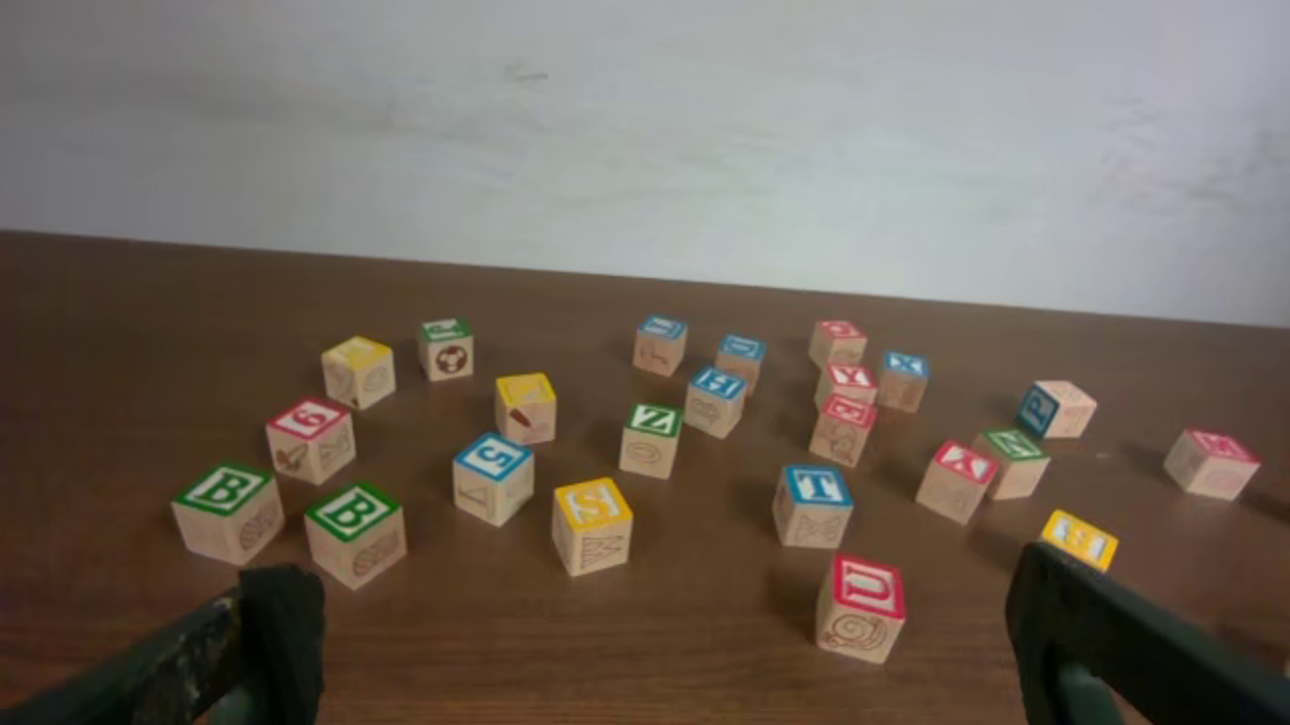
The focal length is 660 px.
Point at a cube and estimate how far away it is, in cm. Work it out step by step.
Pixel: (230, 520)
Endpoints: (187, 548), (275, 480)
Size in the image = sqrt((275 - 187)^2 + (548 - 480)^2) = 111 px
Real size: about 4.7 cm
Distance from the camera = focal length * real size / size in the image = 660 * 4.7 / 111 = 27.9 cm
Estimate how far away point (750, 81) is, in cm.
54.3
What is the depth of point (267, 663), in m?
0.078
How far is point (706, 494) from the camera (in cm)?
37.2
